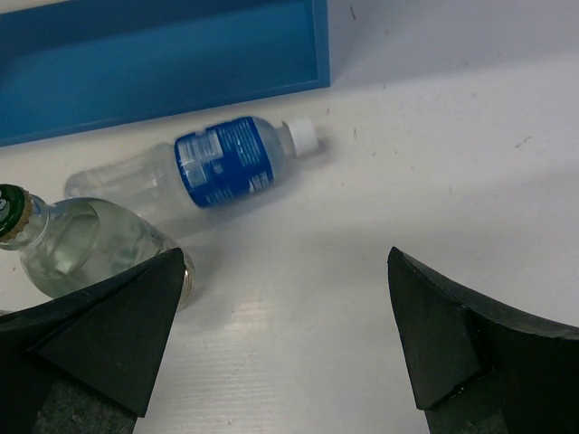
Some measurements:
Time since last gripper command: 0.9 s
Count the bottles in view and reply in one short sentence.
There are two bottles in view.
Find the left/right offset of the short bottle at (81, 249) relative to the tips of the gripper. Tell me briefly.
10.7 cm to the left, roughly.
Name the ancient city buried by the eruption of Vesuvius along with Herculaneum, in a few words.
Pompeii
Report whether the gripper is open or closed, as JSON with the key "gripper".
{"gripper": "open"}
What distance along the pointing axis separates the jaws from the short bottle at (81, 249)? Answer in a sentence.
It's 2.2 cm.
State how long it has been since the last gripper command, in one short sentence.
It has been 0.9 s since the last gripper command.
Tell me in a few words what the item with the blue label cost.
Can't tell from the photo.
